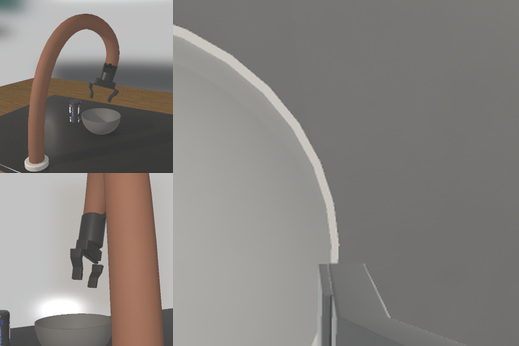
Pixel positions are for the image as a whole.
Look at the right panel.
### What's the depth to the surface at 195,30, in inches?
12.7 inches

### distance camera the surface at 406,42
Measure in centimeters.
36.1 centimeters

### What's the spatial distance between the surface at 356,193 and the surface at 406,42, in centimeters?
7.8 centimeters

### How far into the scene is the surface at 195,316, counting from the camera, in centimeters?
33.4 centimeters

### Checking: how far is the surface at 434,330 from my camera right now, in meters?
0.421 meters

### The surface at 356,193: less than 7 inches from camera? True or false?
False

